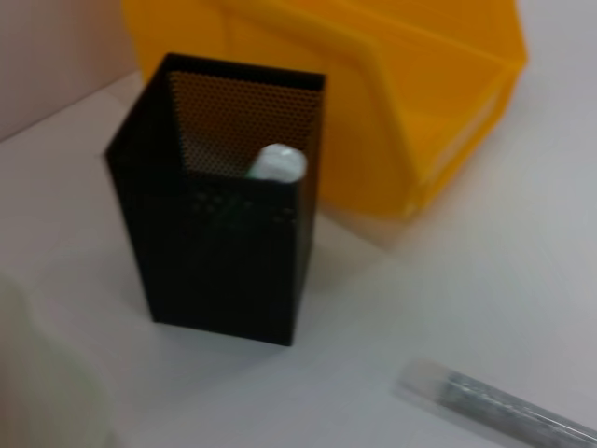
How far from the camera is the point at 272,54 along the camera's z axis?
281 millimetres

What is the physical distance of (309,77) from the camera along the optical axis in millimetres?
240

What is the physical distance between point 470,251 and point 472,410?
0.10m

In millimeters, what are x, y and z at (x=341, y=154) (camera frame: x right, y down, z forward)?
(26, -38, 298)

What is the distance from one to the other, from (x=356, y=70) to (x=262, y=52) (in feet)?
0.18

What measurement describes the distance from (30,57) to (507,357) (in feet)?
1.05

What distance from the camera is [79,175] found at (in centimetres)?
34.9

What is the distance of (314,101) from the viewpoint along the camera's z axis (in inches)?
9.73

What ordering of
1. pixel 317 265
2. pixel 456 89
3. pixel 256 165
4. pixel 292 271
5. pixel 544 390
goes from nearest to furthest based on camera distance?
pixel 256 165 < pixel 292 271 < pixel 544 390 < pixel 317 265 < pixel 456 89

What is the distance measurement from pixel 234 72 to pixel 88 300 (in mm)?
137

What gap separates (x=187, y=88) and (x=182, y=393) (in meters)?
0.14

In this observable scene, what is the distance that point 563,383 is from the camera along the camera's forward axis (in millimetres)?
266

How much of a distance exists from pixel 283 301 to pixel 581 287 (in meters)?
0.17

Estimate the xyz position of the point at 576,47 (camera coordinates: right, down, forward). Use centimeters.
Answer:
(23.3, -14.8, 47.1)

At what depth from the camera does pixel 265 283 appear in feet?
0.78

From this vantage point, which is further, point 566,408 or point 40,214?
point 40,214

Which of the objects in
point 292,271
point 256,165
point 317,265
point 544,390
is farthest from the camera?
point 317,265

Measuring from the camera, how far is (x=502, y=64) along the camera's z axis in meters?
0.34

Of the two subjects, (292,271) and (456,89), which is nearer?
(292,271)

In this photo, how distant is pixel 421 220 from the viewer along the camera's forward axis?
33.4cm

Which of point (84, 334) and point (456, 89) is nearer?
point (84, 334)

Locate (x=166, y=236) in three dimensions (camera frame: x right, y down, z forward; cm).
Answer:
(-5.0, 0.4, 22.7)

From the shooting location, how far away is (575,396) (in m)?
0.26
